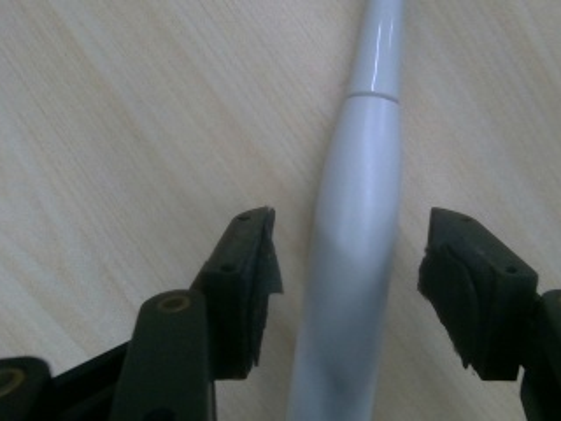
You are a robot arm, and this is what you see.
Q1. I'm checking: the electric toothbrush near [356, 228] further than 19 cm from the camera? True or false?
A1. false

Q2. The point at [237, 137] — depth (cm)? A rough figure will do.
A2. Its depth is about 12 cm.

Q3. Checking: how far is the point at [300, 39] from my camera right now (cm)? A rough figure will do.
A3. 12 cm or so.

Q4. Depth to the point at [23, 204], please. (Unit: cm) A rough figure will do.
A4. It's about 13 cm away.

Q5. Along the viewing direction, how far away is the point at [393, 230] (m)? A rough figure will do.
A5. About 0.11 m.

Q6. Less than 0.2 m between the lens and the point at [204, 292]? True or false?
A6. true

